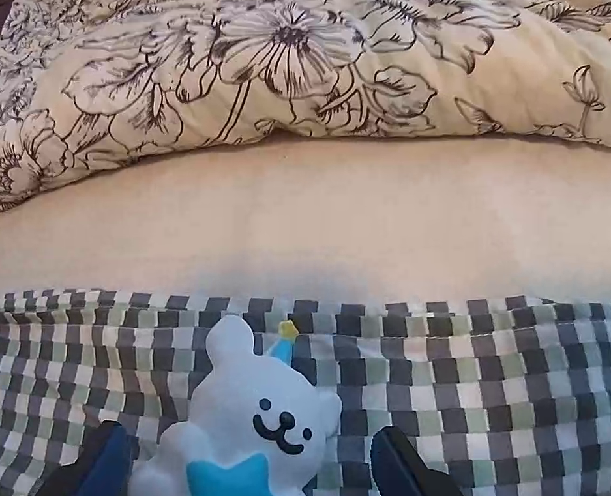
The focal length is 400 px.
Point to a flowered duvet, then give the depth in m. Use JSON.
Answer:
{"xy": [252, 47], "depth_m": 0.219}

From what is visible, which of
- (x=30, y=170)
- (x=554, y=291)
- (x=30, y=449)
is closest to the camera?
(x=30, y=449)

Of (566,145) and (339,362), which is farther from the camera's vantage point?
(566,145)

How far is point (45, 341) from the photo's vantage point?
0.550 feet

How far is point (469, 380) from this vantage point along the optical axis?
0.452 feet

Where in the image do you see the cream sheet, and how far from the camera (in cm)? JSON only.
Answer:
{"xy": [319, 223], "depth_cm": 20.8}

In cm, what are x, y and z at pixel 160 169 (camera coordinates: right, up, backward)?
(-9.8, 5.7, -26.3)

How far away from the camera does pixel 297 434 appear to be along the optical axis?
0.101m

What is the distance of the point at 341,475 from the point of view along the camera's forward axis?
0.382 feet

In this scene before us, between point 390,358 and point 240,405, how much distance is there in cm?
6.9

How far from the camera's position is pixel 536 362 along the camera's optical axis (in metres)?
0.134

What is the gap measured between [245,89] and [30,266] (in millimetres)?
174

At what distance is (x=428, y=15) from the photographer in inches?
8.98

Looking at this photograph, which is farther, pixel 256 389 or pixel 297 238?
pixel 297 238

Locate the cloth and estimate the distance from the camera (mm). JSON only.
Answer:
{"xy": [512, 392], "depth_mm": 131}

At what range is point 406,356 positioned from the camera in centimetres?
14.7

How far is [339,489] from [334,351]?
0.052 m

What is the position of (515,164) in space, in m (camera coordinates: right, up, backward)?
(0.134, 0.058, -0.229)

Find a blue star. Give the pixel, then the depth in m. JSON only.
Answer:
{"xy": [246, 464], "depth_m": 0.090}

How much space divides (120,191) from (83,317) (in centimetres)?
11.1

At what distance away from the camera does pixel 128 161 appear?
0.268m
